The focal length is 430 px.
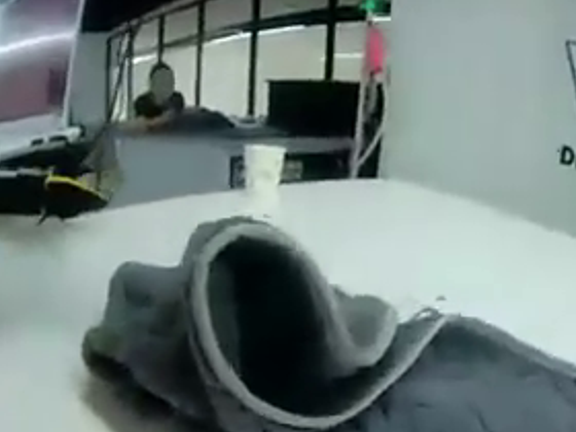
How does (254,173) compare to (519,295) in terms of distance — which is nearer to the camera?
(519,295)

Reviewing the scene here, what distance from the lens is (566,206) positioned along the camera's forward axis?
7.023 feet

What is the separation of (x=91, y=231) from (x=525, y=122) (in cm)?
243.9

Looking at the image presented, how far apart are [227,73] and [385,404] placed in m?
5.11

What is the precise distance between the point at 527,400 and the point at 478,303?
196 mm

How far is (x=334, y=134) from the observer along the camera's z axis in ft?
9.34

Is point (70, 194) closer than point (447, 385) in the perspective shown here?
No

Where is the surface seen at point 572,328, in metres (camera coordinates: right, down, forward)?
(0.284, 0.089, 0.354)

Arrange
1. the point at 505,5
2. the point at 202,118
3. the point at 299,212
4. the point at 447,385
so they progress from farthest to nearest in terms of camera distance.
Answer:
1. the point at 202,118
2. the point at 505,5
3. the point at 299,212
4. the point at 447,385

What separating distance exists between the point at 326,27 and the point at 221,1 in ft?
5.64

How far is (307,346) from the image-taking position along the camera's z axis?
0.15 metres

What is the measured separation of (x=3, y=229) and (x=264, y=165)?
0.43m

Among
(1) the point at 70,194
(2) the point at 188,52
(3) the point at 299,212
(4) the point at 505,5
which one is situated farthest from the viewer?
(2) the point at 188,52

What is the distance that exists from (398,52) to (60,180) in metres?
2.71

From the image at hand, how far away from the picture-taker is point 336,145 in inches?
107.21

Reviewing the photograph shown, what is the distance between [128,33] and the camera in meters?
6.23

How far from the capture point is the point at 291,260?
14.3 cm

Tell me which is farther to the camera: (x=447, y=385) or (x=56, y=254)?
(x=56, y=254)

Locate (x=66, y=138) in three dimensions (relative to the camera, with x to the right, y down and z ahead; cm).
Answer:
(-25.2, -10.4, 46.2)

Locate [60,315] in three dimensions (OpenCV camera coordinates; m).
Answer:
(-0.181, 0.072, 0.306)

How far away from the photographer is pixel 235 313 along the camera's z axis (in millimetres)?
148

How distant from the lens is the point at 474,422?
0.18 m

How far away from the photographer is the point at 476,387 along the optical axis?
0.669 ft
